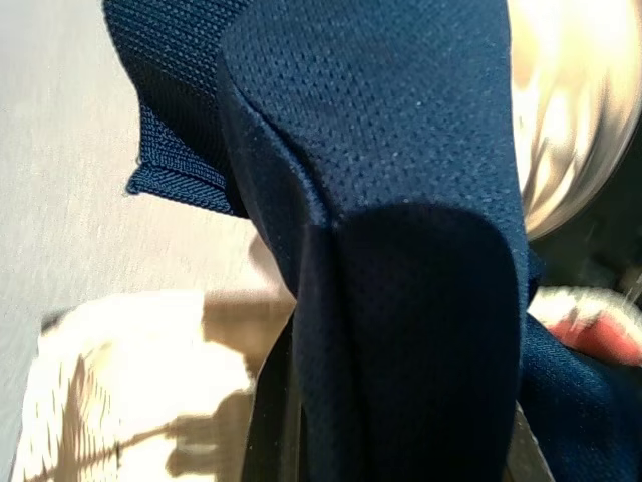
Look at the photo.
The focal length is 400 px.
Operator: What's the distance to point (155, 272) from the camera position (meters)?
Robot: 0.624m
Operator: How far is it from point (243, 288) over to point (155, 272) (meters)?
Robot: 0.140m
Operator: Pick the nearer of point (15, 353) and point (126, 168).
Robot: point (15, 353)
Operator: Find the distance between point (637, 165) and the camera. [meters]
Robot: 0.239m
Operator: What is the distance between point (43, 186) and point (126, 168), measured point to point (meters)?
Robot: 0.136m
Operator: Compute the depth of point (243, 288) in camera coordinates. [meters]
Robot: 0.638m
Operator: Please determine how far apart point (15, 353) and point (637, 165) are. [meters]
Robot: 0.707m
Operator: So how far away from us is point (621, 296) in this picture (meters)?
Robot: 0.311m
